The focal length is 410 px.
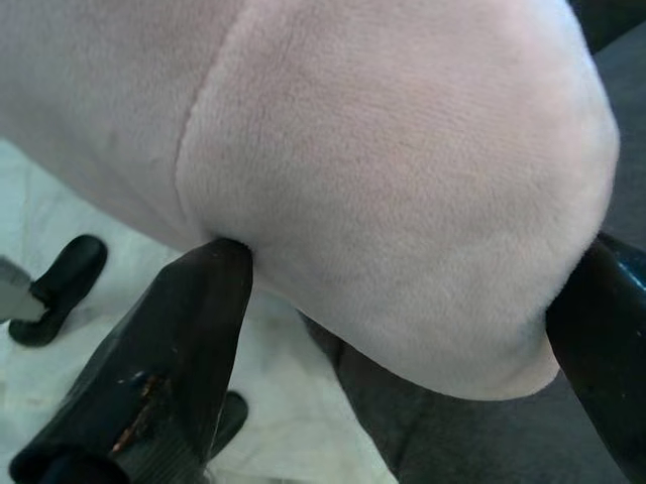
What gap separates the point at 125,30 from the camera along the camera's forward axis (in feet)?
0.231

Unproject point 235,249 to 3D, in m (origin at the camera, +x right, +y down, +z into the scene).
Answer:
(-0.018, 0.003, 0.083)

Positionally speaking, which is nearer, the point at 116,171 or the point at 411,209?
the point at 411,209

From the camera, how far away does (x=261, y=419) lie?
64.2cm

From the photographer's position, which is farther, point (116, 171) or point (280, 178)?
point (116, 171)

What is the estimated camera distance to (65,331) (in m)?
0.642

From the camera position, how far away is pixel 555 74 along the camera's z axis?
0.236 feet

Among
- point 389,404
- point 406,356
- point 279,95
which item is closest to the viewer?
point 279,95

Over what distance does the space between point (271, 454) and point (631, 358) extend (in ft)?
2.195

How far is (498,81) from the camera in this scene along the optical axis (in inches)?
2.70

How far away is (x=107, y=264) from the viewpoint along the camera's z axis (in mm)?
671

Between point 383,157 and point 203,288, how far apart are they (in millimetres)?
38

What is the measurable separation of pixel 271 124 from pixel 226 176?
0.015 meters

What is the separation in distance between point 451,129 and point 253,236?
45 mm

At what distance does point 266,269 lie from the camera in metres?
0.099

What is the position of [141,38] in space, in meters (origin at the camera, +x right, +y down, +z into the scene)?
(-0.031, -0.034, 0.070)

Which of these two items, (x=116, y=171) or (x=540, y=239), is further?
(x=116, y=171)

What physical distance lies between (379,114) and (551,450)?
0.174 metres

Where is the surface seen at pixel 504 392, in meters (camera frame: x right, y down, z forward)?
(0.045, 0.039, 0.100)

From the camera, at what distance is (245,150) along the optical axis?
0.235 feet

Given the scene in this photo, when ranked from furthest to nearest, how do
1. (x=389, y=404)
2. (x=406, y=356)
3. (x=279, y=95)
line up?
(x=389, y=404), (x=406, y=356), (x=279, y=95)

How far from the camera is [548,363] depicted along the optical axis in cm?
9.4

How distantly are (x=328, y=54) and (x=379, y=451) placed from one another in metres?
0.222
